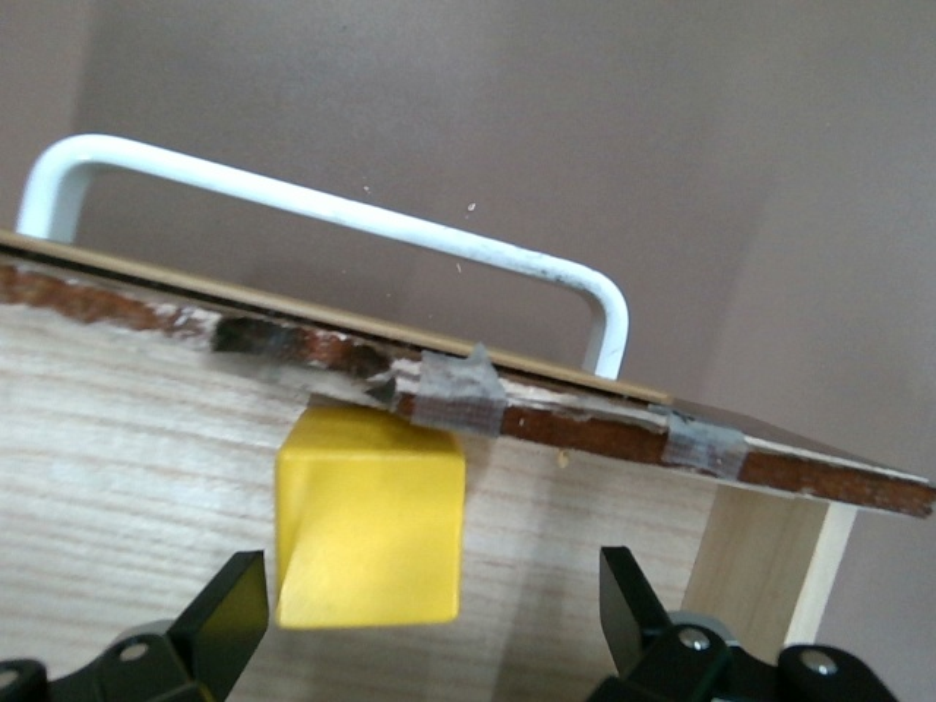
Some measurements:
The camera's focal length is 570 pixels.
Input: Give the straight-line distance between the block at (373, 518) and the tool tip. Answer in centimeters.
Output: 3.2
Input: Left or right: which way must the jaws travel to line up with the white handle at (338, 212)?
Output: left
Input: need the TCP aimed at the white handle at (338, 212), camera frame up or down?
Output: up
